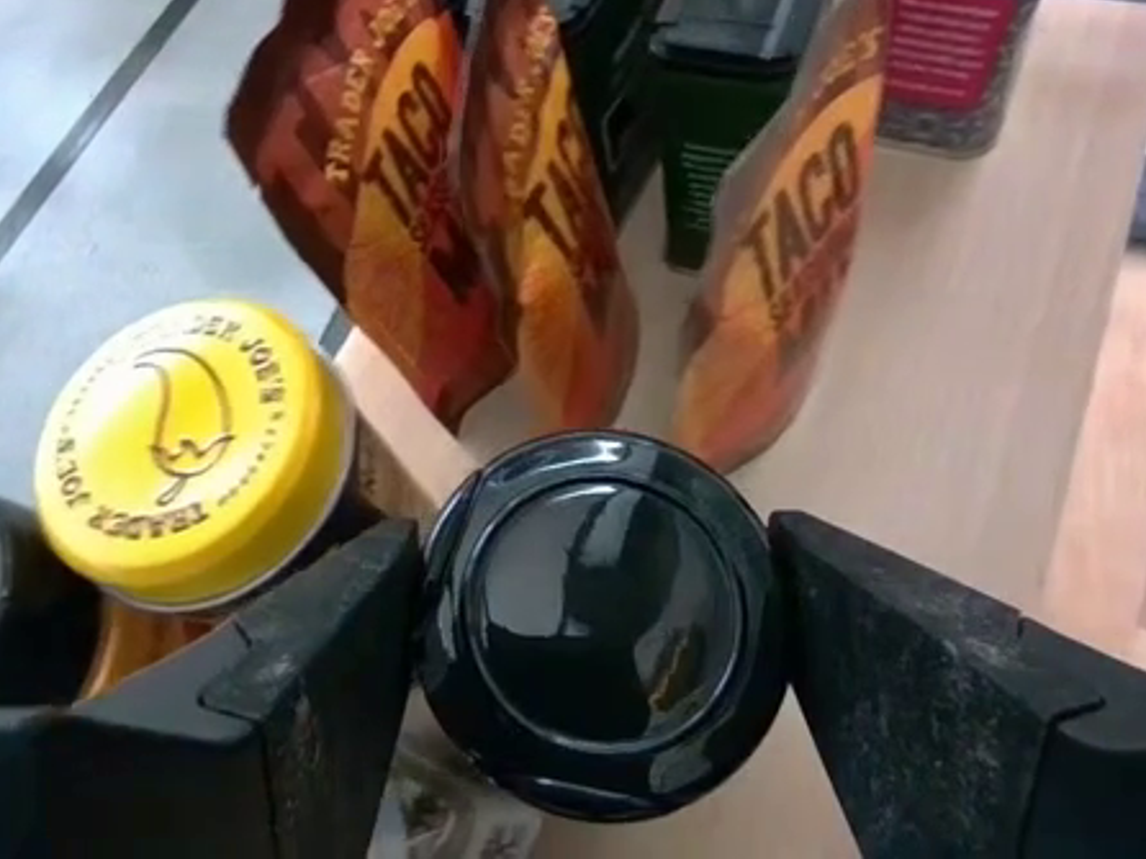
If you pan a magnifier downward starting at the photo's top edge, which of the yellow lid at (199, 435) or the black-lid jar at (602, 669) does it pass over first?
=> the yellow lid
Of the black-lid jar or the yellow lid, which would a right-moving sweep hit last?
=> the black-lid jar
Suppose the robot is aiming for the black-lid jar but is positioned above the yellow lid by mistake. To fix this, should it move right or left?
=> right
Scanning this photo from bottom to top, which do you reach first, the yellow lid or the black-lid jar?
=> the black-lid jar
